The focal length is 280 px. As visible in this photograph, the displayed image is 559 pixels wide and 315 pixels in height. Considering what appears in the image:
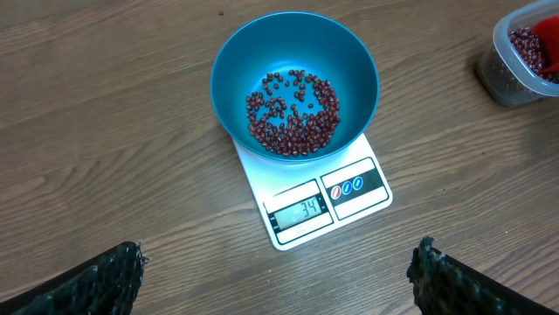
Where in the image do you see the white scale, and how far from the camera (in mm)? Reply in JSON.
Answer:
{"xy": [349, 187], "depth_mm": 335}

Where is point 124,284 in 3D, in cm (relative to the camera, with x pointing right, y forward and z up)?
(-4.8, 8.7, -3.9)

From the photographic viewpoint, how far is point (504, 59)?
0.331 m

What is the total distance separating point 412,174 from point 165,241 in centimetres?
31.4

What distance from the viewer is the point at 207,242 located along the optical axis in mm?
334

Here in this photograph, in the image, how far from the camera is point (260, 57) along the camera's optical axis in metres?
0.335

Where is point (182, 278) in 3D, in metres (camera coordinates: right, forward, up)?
(-0.113, 0.323, -0.138)

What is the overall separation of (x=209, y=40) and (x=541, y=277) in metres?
0.519

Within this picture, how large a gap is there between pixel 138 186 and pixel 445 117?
1.349 feet

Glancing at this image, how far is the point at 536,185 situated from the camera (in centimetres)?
35.5

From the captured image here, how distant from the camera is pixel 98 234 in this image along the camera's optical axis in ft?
1.103

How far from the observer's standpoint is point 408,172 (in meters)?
0.359

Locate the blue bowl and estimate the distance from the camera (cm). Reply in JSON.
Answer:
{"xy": [237, 80], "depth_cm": 32.3}

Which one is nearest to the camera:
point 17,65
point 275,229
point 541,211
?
point 275,229

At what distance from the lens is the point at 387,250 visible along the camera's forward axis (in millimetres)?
333

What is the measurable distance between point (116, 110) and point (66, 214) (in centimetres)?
14.5

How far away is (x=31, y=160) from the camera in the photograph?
0.363 m

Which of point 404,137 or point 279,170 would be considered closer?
point 279,170

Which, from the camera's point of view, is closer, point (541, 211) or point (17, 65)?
point (541, 211)
